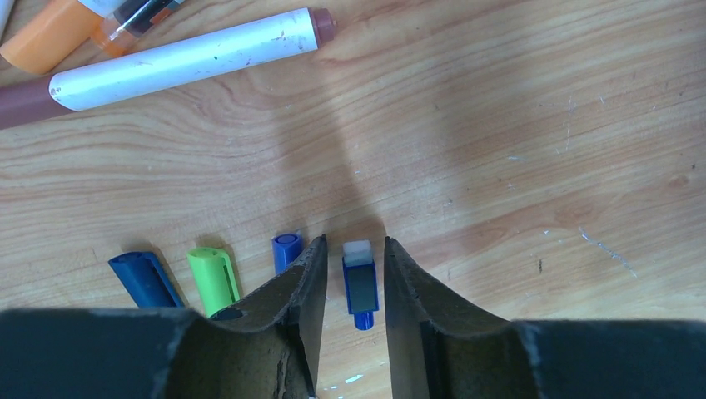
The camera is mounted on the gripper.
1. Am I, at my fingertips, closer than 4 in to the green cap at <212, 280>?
Yes.
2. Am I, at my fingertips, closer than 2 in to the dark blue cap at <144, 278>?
No.
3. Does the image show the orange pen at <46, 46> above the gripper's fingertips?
Yes.
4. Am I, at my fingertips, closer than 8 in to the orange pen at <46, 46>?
Yes.
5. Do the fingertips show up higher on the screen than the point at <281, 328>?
Yes.
